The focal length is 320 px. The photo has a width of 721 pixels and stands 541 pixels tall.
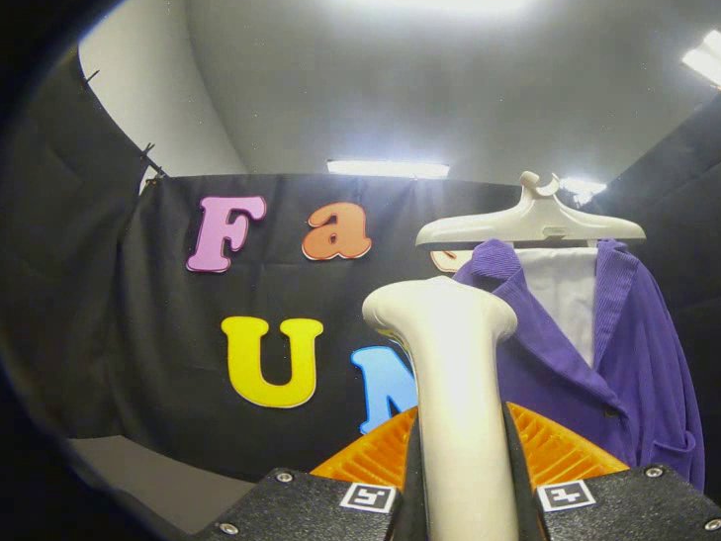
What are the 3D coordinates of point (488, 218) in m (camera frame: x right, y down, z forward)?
(0.184, -0.089, 0.441)

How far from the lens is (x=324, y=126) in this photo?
238.1cm

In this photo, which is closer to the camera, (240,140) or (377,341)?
(377,341)

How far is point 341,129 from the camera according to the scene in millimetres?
2430

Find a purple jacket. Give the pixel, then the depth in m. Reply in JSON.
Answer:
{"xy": [615, 361], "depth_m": 0.286}

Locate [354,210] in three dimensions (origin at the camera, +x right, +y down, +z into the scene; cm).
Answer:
(-2.9, -25.0, 117.8)

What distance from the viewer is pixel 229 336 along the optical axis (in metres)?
0.93

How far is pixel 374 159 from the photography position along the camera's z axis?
2.90 metres

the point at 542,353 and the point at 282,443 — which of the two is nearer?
the point at 542,353

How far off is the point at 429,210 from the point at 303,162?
2.14m

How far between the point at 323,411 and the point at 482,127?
2.54 meters

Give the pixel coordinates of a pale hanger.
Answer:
(531, 223)

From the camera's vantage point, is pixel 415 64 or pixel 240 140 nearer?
pixel 415 64

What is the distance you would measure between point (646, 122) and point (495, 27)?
1764 millimetres

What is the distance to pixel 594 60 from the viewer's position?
4.193 ft

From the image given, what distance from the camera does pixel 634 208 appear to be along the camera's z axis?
0.78m

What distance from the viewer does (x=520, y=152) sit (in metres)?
2.58

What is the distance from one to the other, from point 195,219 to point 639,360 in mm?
1292

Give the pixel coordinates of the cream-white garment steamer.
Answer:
[457,410]

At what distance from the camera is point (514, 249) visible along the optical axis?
1.284 ft
